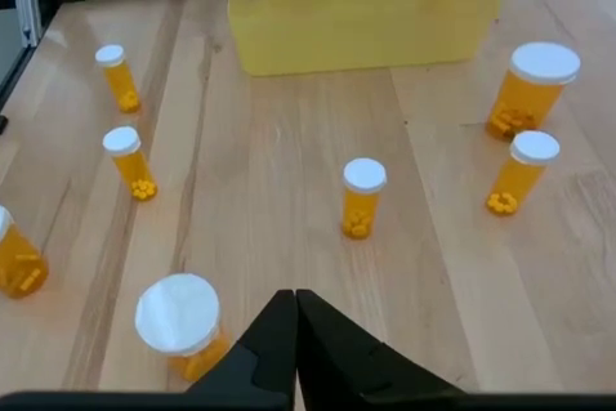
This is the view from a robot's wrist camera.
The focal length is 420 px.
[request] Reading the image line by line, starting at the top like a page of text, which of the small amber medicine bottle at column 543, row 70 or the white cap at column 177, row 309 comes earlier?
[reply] The small amber medicine bottle.
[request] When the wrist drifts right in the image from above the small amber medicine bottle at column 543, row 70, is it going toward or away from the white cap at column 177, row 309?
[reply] Away from.
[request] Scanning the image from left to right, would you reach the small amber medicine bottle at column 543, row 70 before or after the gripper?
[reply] After.
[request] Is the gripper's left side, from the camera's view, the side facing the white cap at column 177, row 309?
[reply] Yes.
